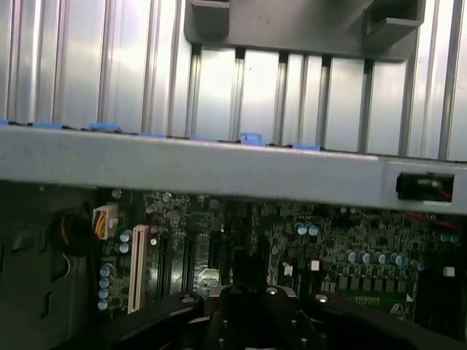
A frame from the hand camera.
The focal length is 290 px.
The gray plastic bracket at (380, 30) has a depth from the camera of 23cm.
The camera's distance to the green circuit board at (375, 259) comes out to 25cm.
